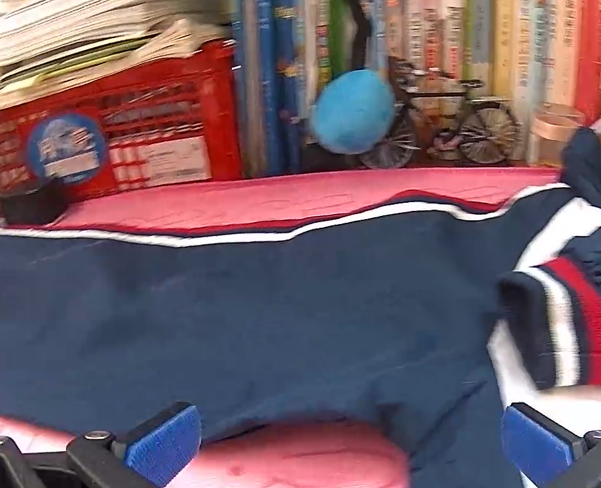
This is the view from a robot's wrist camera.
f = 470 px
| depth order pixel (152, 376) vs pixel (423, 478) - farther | pixel (152, 376) |
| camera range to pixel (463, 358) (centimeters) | 20 |
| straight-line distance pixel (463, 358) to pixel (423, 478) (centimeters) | 6 |
